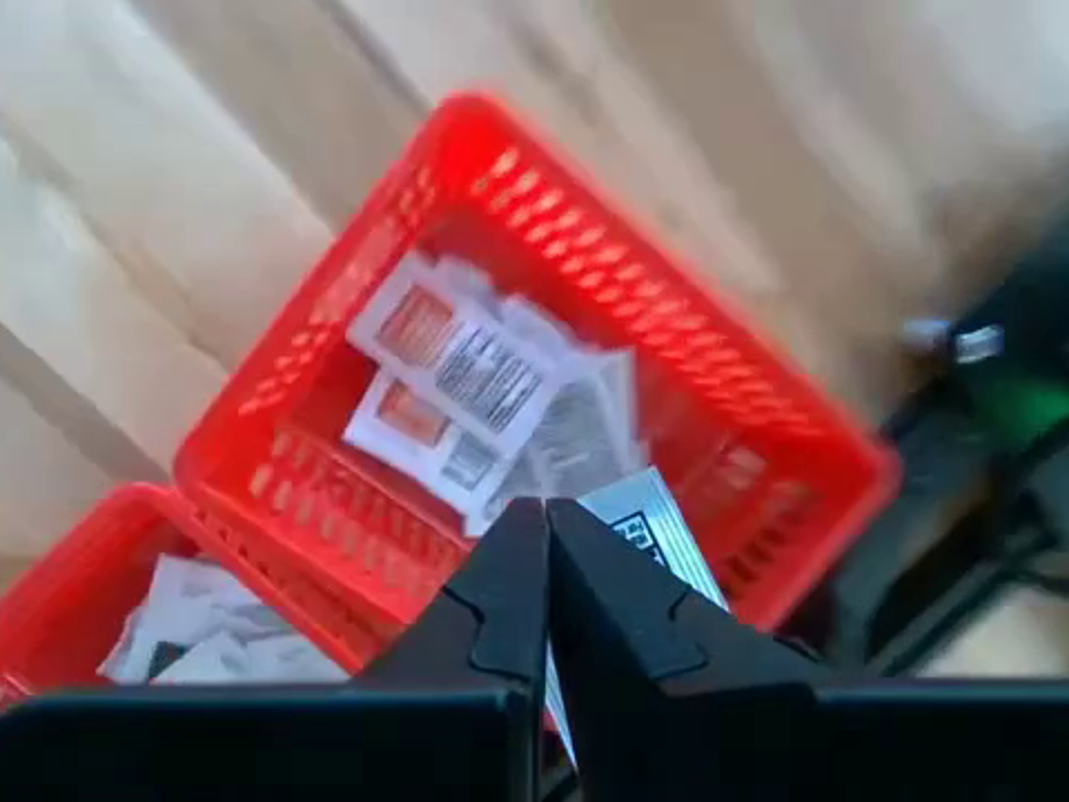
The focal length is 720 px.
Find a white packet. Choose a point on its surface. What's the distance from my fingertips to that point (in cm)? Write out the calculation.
Where the fingertips would meet: at (556, 524), depth ≈ 10.9 cm
White packet: at (422, 330), depth ≈ 22.4 cm
Forward = object depth − fingertip depth = 22.4 − 10.9 = 11.5 cm
Right of the fingertips ≈ -3.0 cm
Down from the fingertips ≈ -4.0 cm
Total distance = √(forward² + right² + down²) = √(11.5² + (-3.0)² + (-4.0)²) = 12.5 cm
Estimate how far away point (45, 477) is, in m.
0.225
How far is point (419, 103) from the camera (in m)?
0.219
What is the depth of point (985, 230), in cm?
25.5
